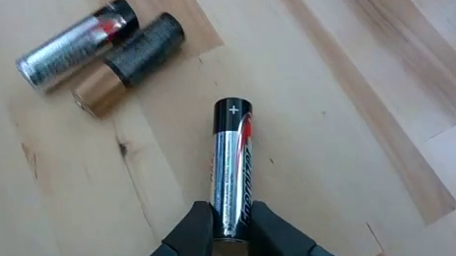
Copying the photo's arrangement of the copper-topped battery located at 142,54 and the silver-and-black AA battery located at 231,197 onto a shelf, which side would the silver-and-black AA battery located at 231,197 occupy, left or right?
right

Taking max over x of the image's centre point and the copper-topped battery located at 142,54, which would be picked, the centre or the object?
the centre

